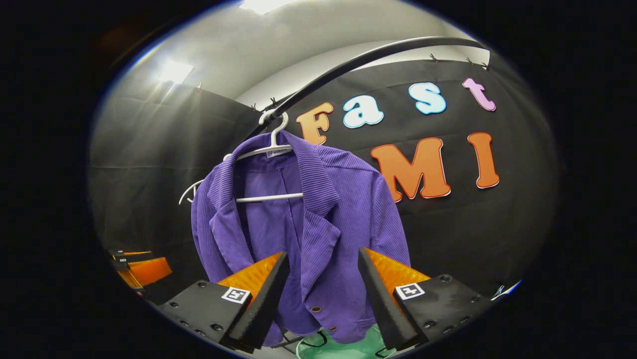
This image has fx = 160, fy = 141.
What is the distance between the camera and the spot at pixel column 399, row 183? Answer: 69.3cm
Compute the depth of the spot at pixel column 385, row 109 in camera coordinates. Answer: 74.3cm
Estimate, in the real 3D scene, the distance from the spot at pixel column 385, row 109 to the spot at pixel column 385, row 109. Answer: 0.4cm
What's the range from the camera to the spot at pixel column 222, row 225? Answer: 24.4cm
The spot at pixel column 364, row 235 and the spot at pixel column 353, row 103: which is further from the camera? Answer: The spot at pixel column 353, row 103
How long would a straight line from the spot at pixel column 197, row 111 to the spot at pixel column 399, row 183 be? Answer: 124.6cm
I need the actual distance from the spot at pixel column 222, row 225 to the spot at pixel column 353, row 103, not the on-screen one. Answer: 95.9cm
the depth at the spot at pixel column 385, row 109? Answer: 74.3cm
